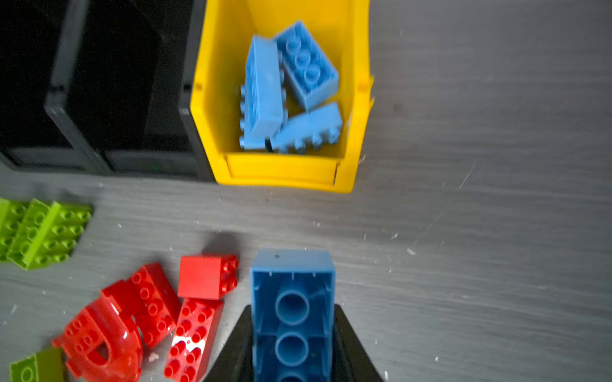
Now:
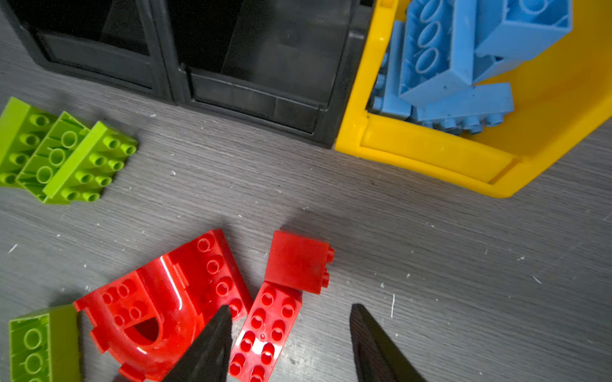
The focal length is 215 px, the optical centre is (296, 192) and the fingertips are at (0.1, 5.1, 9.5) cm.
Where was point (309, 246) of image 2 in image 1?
[208, 263]
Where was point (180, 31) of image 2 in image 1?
[88, 129]
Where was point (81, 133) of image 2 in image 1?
[46, 212]
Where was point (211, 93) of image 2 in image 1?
[124, 164]
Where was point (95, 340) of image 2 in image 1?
[71, 368]
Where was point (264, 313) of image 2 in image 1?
[188, 322]
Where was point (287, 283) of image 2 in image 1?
[197, 296]
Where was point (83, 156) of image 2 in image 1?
[46, 229]
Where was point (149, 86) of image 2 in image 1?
[84, 168]
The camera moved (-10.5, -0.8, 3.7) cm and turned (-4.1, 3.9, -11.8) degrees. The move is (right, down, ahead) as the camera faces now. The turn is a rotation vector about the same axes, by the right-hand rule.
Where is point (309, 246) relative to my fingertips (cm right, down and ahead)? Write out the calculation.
Match in image 1: (208, 263)
Lens distortion: small
With the camera's turn undone = (208, 263) rotated by (4.1, -3.9, 11.8) degrees = (181, 227)
Parallax in x = 181 - 309 = -128 px
Pixels from centre = 181 - 296 = -115 px
Depth = (focal length × move right - pixels from centre × move ahead) / parallax = (215 × (-10.5) - (-115) × 3.7) / (-128) = (-2257.5 - (-425.5)) / (-128) = -1832 / (-128) = 14.3 cm
Right of the camera ≈ 0.9 cm
Down from the camera ≈ 3.4 cm
Offset = (right, down, depth) - fingertips = (0.9, 3.4, 14.3) - (0.1, 5.1, 9.5) = (0.8, -1.7, 4.8) cm
Would the fingertips close on that exact spot? no
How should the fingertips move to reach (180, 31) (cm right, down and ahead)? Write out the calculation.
Match in image 1: (88, 129)
Lens distortion: small
With the camera's turn undone = (88, 129) rotated by (4.1, -3.9, 11.8) degrees = (71, 59)
Parallax in x = 71 - 180 = -109 px
Pixels from centre = 71 - 296 = -225 px
Depth = (focal length × move right - pixels from centre × move ahead) / parallax = (215 × (-10.5) - (-225) × 3.7) / (-109) = (-2257.5 - (-832.5)) / (-109) = -1425 / (-109) = 13.1 cm
Right of the camera ≈ -7.1 cm
Down from the camera ≈ -9.2 cm
Offset = (right, down, depth) - fingertips = (-7.1, -9.2, 13.1) - (0.1, 5.1, 9.5) = (-7.2, -14.3, 3.6) cm
Would the fingertips close on that exact spot? no
